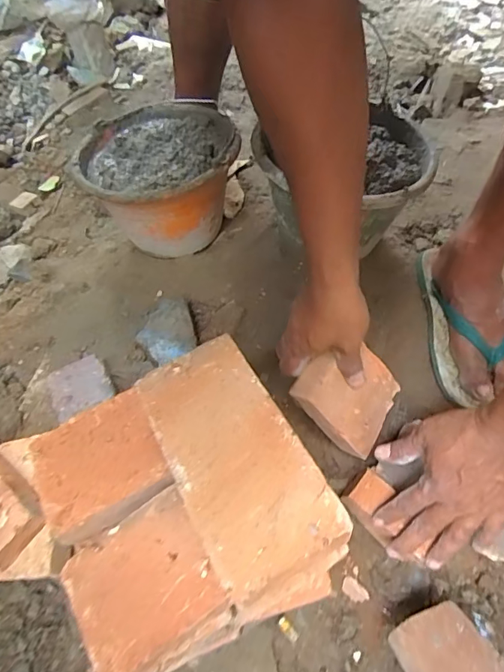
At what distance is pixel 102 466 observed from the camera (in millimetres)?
406

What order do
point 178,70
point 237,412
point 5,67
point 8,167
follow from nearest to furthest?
point 237,412
point 178,70
point 8,167
point 5,67

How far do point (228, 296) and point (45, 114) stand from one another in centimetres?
75.3

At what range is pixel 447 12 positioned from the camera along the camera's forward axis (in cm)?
122.9

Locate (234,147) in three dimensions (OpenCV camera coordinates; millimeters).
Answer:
(-26, -278, 684)

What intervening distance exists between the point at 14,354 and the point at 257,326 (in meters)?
0.37

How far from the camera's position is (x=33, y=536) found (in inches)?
21.07

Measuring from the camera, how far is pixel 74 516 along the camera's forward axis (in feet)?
1.25

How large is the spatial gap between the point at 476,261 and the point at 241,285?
1.111 feet

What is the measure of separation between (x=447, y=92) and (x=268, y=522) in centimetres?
107.1

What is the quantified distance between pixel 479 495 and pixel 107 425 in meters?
0.34

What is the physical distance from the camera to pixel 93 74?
116.2cm

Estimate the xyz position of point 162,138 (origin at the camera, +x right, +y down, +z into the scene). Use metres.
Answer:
(-0.140, -0.310, 0.727)

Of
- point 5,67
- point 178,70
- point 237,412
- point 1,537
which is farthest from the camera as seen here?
point 5,67

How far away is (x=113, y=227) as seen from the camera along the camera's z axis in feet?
2.87

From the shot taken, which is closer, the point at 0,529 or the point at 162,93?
the point at 0,529

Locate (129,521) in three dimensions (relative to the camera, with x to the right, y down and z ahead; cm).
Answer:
(-10.1, 15.2, 38.0)

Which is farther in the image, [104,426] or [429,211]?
[429,211]

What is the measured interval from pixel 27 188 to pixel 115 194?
440mm

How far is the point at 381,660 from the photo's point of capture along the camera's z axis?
0.51 m

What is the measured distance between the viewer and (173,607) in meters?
0.34

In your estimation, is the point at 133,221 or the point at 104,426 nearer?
the point at 104,426

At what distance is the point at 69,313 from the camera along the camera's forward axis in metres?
0.74
